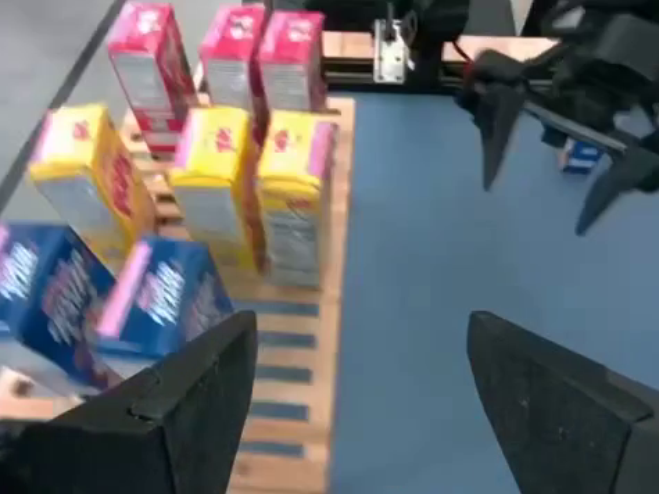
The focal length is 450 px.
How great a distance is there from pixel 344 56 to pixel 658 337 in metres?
0.641

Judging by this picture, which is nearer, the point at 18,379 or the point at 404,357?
the point at 18,379

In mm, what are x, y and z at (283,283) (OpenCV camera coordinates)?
(-37, 30, 364)

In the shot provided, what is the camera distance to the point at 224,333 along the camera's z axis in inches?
3.52

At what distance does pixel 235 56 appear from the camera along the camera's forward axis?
351 millimetres

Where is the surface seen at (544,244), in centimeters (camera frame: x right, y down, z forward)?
(28.2, -0.3, 59.2)

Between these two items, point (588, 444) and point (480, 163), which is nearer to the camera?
point (588, 444)

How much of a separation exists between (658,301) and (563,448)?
596mm

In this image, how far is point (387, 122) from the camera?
72.8 centimetres

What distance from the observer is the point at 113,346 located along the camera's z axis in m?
0.203

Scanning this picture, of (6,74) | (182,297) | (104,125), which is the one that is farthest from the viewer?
(6,74)

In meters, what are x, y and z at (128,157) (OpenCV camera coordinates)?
(-0.161, -0.071, 0.356)

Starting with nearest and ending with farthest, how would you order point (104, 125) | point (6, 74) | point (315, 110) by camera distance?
point (104, 125), point (315, 110), point (6, 74)

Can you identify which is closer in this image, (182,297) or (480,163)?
(182,297)

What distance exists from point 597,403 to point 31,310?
0.256 m

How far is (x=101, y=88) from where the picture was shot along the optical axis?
2120mm

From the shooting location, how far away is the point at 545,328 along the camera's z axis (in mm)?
527

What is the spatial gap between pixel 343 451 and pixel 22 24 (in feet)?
9.858

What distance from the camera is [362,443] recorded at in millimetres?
456

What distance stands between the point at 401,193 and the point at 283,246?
0.363 metres

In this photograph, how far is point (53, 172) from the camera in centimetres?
28.1

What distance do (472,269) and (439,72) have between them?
35.8cm

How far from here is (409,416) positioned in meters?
0.471
